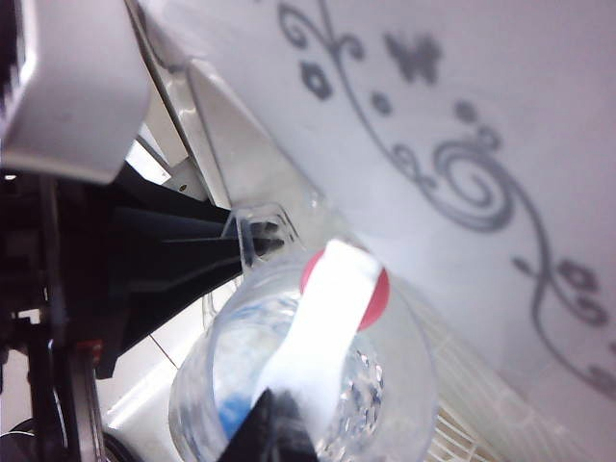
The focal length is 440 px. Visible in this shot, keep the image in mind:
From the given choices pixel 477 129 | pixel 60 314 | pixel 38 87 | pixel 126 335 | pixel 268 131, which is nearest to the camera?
pixel 477 129

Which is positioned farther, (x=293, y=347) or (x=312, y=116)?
(x=293, y=347)

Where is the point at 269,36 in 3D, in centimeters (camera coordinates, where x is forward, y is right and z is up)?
(6.6, -0.7, 2.9)

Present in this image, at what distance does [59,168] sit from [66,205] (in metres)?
0.070

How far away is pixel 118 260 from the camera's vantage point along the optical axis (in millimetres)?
138

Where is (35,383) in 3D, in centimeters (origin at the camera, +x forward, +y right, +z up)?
(12.3, -7.8, -4.3)

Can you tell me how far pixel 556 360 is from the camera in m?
0.061

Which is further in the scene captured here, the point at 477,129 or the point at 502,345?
the point at 502,345

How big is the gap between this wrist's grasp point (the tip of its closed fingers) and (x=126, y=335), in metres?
0.080

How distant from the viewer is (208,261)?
16.5cm

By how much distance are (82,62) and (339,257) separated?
0.064m

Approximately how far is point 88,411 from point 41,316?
0.100 ft

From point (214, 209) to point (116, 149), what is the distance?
97 mm

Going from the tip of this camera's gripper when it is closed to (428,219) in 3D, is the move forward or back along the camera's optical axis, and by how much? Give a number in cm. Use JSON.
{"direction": "back", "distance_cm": 3.2}

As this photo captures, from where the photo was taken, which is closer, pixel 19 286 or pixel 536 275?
pixel 536 275

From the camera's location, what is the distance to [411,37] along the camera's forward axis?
0.147 ft

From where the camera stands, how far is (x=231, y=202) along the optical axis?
193mm

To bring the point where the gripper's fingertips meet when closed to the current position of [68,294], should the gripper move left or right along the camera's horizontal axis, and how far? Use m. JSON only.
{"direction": "left", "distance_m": 0.061}

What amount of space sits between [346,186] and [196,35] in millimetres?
43

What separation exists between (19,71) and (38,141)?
1.1cm

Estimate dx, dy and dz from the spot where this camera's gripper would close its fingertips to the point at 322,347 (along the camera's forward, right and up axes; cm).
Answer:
(-0.2, 1.1, 1.2)

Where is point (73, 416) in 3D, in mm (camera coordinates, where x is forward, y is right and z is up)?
(122, -66, -52)

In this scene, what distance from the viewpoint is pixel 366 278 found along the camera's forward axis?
10.0cm

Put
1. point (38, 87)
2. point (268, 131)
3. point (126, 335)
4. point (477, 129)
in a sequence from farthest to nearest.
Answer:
point (126, 335) > point (268, 131) > point (38, 87) > point (477, 129)

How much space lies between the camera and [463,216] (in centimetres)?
5.7

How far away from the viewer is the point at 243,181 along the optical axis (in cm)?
16.2

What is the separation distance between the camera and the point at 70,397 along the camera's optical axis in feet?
0.404
